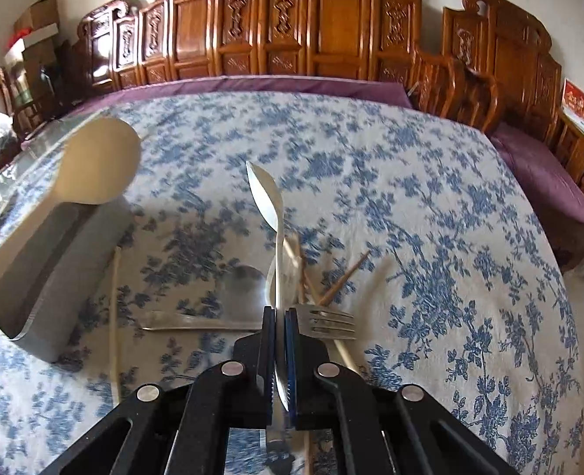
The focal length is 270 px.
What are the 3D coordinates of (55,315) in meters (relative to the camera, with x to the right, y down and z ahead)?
(-0.207, 0.066, 0.161)

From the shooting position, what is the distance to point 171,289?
0.221m

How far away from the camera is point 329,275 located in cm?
23.2

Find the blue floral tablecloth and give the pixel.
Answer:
(434,226)

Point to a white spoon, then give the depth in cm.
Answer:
(266, 193), 15.9 cm

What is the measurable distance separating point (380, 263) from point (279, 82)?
956 millimetres

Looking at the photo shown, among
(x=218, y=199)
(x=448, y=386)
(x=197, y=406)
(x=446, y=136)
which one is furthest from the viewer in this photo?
(x=446, y=136)

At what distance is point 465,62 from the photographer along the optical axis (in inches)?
31.85

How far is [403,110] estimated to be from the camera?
50.1 cm

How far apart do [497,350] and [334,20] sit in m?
1.232

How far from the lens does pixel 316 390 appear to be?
0.073 m

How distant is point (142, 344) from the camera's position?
0.184 metres

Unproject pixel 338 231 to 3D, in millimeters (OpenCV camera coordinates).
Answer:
(46, -6, 266)

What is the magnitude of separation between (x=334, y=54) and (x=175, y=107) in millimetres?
794

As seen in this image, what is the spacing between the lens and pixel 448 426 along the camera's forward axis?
0.049 meters

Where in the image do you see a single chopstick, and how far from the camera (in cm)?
(114,318), 19.7 cm

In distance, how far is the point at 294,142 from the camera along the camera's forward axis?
1.259 ft

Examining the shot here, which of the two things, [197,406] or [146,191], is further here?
[146,191]

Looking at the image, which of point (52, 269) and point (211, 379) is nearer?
point (211, 379)

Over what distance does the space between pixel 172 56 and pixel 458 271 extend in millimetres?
1500
